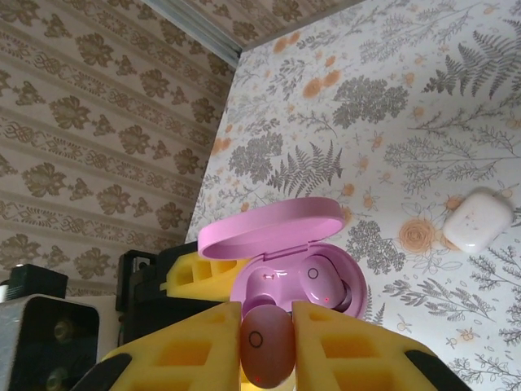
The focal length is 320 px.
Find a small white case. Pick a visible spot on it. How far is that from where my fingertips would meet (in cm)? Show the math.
Where the fingertips would meet: at (266, 316), depth: about 9.3 cm
Small white case: at (479, 221), depth: about 31.1 cm
Ahead = object depth - fingertip depth = 31.1 - 9.3 = 21.8 cm
Right of the fingertips: about 21.3 cm
Down from the fingertips: about -1.0 cm
Distance = sqrt(ahead^2 + right^2 + down^2) = sqrt(21.8^2 + 21.3^2 + (-1.0)^2) = 30.5 cm
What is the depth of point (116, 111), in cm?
68.4
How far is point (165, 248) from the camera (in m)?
0.778
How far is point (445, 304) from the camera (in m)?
0.329
